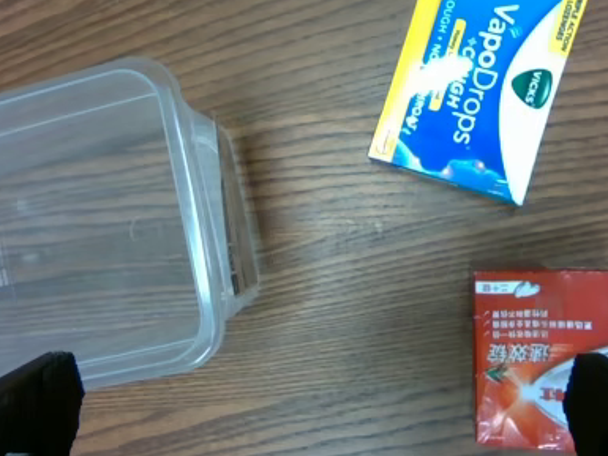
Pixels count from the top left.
Q1. how far to the blue lozenge box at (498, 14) from gripper tips in each direction
Answer in centimetres. No need to be exact. Number only. Use signs: + is right and up and forward.
A1. [9, 5, 20]

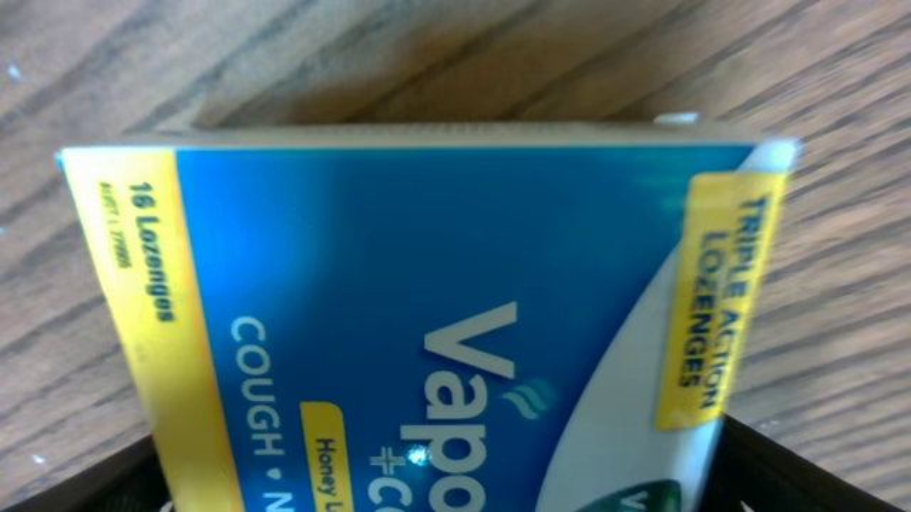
Q2. how far to the blue lozenge box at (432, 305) from gripper tips in each direction
Answer in centimetres. No need to be exact. Number only. Use signs: + is right and up and forward.
A2. [0, 4, -3]

